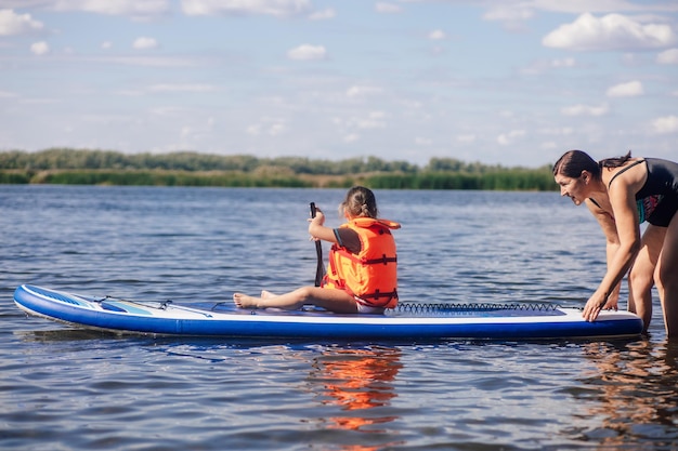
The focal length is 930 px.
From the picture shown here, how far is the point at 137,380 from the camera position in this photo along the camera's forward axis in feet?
18.2

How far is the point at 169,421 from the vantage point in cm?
468

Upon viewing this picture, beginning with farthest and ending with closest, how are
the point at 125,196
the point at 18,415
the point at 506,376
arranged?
the point at 125,196, the point at 506,376, the point at 18,415

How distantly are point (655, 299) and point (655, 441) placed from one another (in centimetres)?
536

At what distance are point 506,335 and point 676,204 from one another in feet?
4.99

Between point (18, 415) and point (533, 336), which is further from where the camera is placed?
point (533, 336)

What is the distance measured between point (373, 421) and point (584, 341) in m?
2.69

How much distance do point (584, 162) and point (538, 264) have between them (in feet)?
24.6

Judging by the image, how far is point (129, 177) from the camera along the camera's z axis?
2039 inches

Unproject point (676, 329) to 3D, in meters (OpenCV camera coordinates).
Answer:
(2.43, 0.75, 6.70)

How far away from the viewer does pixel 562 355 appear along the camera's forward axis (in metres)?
6.39

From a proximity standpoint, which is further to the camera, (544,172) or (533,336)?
(544,172)

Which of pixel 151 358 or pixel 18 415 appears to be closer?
pixel 18 415

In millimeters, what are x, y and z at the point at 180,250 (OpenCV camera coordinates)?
(-2582, 405, 15117)

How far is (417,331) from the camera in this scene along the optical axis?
669cm

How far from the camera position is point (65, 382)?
5492 mm

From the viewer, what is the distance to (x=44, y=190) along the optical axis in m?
46.8

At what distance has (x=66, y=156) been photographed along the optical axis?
202 feet

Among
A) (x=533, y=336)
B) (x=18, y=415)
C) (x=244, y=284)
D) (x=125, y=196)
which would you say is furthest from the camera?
(x=125, y=196)

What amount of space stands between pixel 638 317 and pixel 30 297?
4577mm

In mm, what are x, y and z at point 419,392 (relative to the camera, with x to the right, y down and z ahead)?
(463, 957, 5328)

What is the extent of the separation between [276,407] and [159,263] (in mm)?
8328

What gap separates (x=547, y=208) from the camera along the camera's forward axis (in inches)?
1335
